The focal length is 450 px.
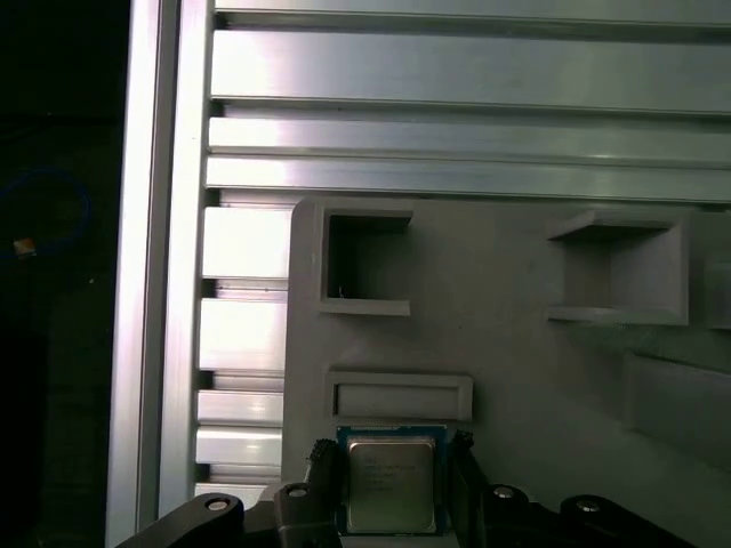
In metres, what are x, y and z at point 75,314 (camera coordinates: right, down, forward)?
(-0.683, 0.081, 1.063)

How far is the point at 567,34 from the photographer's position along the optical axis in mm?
203

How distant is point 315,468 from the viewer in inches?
5.23

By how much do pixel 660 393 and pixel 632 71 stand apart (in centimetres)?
14.0

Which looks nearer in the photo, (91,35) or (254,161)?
(254,161)

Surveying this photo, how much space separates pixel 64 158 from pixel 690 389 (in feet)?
4.237

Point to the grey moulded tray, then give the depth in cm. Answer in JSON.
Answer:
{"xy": [515, 344], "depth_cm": 19.0}

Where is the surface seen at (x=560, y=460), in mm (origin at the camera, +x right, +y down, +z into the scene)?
(82, 76, 188)

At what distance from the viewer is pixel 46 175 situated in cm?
107.9

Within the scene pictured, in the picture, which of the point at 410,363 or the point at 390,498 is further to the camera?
the point at 410,363

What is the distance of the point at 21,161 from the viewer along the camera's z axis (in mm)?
1080

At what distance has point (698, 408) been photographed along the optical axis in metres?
0.149

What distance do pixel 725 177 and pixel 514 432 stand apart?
0.147 meters

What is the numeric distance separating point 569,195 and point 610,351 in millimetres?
69

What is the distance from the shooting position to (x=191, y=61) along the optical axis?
0.202 metres

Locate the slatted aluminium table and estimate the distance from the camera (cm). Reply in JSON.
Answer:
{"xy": [458, 80], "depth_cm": 20.1}

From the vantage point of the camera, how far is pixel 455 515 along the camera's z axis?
135 millimetres

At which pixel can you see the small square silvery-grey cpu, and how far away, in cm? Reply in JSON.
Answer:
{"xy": [392, 490], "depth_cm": 15.0}

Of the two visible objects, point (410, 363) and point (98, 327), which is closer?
point (410, 363)

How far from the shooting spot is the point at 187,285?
0.199 m
